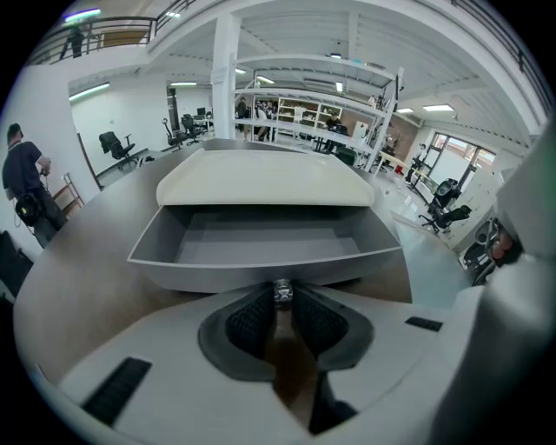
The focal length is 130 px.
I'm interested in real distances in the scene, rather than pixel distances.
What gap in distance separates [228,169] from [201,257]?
0.373ft

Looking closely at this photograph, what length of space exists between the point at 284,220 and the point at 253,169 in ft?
0.258

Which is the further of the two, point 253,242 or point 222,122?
point 222,122

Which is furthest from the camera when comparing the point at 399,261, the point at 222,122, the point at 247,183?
the point at 222,122

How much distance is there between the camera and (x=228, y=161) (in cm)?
17.9

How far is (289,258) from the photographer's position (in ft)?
0.462

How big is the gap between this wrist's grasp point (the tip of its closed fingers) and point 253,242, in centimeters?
6.0

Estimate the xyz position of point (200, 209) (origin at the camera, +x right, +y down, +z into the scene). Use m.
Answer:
(-0.118, -0.015, 0.177)

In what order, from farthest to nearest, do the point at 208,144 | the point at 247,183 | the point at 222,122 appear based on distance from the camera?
the point at 222,122
the point at 208,144
the point at 247,183

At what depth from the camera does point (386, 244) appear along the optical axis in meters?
0.123

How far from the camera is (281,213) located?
0.180 m

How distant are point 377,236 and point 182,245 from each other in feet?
0.761

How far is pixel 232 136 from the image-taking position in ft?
6.016

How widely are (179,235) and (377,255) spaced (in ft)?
0.724

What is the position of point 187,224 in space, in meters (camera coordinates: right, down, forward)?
(-0.118, 0.006, 0.148)

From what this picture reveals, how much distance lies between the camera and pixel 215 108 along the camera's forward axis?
1.456m

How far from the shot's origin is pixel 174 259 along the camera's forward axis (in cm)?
12.5

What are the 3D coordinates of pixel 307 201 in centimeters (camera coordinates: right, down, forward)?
(3.0, -2.0, 13.6)

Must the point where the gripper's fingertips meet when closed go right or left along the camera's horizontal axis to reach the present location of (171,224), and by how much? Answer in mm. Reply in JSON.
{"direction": "left", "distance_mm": 135}

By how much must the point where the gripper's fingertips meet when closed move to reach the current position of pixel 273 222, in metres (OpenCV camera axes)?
(-0.016, -0.051, 0.057)

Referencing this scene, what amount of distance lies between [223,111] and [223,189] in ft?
7.138

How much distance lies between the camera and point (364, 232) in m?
0.145

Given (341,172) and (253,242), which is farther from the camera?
(341,172)

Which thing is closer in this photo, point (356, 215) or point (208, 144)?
point (356, 215)

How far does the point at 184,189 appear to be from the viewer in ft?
0.400

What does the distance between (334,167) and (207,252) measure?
224 millimetres

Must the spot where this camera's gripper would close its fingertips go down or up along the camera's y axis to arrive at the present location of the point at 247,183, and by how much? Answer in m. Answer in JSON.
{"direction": "up", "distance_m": 0.094}
